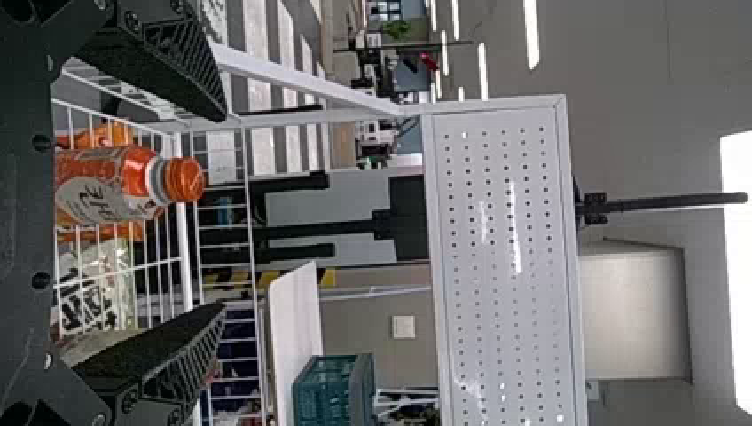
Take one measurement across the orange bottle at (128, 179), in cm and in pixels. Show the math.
Physical size ≈ 5.8 cm
Opposite edges: (126, 147), (132, 218)
Size in the image = sqrt((132 - 126)^2 + (218 - 147)^2) = 71 px
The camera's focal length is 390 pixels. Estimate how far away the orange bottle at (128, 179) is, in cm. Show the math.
Depth = focal length * physical size / size in the image = 390 * 5.8 / 71 = 31.9 cm
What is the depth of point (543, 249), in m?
0.505
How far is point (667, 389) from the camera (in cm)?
218.9
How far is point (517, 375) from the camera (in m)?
0.506
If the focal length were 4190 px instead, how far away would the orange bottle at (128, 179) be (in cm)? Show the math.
Depth = focal length * physical size / size in the image = 4190 * 5.8 / 71 = 342.3 cm
